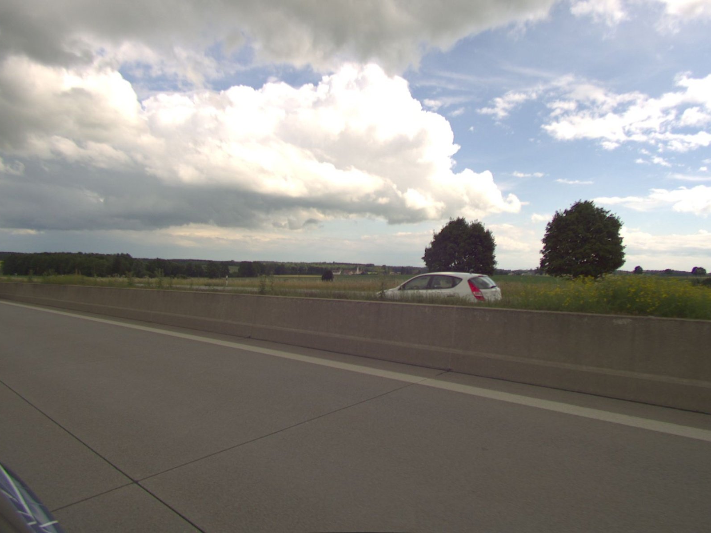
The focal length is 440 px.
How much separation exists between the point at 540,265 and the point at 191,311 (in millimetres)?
31491

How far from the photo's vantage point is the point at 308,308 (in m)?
8.54

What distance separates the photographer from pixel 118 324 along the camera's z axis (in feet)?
42.4

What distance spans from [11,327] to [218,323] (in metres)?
6.69

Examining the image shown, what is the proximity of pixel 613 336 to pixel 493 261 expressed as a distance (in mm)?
37299

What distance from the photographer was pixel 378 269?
8.90 meters

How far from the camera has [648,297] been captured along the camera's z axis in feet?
17.7

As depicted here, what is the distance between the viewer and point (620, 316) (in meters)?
5.03

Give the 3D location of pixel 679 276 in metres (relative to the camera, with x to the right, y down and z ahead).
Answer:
(3.88, 0.12, 5.22)

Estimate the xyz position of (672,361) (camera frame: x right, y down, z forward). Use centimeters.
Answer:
(334, 97, 461)

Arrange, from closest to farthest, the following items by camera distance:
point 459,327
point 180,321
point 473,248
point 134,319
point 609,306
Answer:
point 609,306 < point 459,327 < point 180,321 < point 134,319 < point 473,248

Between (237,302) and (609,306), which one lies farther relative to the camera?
(237,302)

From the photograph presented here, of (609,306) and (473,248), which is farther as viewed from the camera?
(473,248)

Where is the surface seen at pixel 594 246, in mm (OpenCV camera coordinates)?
(18010, -1460, 33021)

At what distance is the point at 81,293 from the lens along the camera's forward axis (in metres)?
17.2

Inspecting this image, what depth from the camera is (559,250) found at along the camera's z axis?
3532 centimetres

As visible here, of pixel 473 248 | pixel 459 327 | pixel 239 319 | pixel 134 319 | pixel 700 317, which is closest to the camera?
pixel 700 317

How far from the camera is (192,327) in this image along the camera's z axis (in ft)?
36.9

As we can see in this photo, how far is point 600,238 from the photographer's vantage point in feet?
107

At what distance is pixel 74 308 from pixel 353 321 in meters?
14.6

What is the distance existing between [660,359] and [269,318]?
682 cm

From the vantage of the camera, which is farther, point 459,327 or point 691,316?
point 459,327

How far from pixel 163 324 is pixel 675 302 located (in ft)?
37.9
